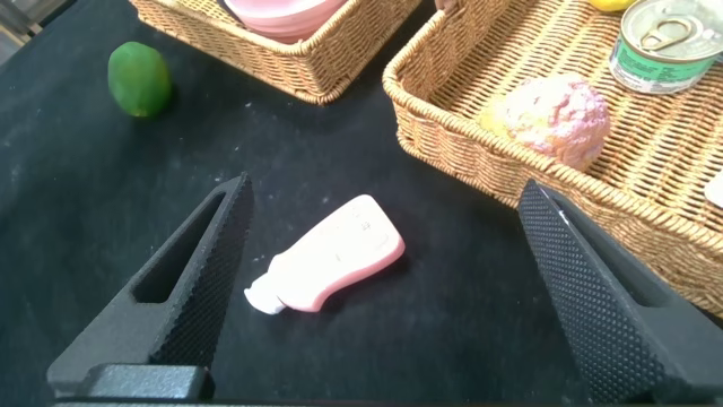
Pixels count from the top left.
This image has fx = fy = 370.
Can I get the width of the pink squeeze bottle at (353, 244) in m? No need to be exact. Best guess: 0.05 m.
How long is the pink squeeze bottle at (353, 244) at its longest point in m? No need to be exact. I'd say 0.11 m.
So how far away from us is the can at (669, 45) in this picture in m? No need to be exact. It's 0.24 m away.
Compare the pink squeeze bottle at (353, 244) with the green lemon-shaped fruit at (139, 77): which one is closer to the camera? The pink squeeze bottle sits closer.
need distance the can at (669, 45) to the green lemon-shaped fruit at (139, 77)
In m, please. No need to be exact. Close to 0.46 m.
